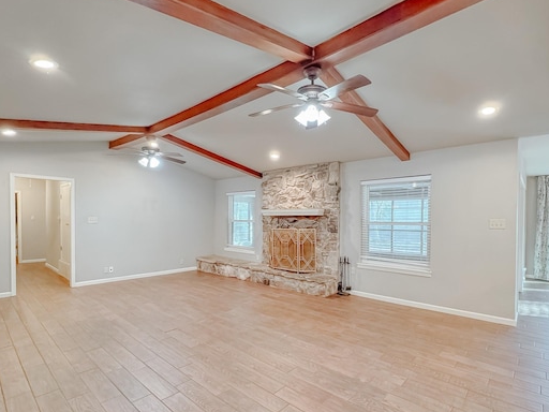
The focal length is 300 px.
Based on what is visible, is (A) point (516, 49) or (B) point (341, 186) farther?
(B) point (341, 186)

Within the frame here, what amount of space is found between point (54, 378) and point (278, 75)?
3.42 metres

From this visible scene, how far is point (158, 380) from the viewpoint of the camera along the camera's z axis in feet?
8.56

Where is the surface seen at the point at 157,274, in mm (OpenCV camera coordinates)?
(-2793, 1655, 7306)

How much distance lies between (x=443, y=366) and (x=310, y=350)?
4.27 ft

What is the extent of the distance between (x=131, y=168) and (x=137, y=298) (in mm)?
3111

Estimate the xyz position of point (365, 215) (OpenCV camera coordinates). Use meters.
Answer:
(1.67, 0.18, 5.47)

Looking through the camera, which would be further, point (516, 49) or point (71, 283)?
point (71, 283)

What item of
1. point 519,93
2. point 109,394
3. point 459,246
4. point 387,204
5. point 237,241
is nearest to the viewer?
point 109,394

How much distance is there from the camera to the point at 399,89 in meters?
3.24

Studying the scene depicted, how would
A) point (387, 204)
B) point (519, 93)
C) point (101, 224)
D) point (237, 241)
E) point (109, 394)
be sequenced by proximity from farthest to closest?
point (237, 241), point (101, 224), point (387, 204), point (519, 93), point (109, 394)

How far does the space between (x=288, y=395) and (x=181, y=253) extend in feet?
19.9

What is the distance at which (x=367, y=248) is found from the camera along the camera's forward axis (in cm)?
543

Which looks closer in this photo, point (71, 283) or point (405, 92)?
point (405, 92)

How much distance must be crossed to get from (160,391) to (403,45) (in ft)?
11.5

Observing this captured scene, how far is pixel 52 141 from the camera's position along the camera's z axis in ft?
19.3

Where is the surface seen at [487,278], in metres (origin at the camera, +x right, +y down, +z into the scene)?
(2.96, 1.01, 4.01)

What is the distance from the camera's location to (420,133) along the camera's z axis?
4.20 meters

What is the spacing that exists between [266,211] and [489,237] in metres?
4.12

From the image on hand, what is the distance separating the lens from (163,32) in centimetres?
243

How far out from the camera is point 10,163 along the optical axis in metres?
5.61

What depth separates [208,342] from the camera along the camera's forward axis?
3.38 meters

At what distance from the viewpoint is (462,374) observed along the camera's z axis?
8.48 ft
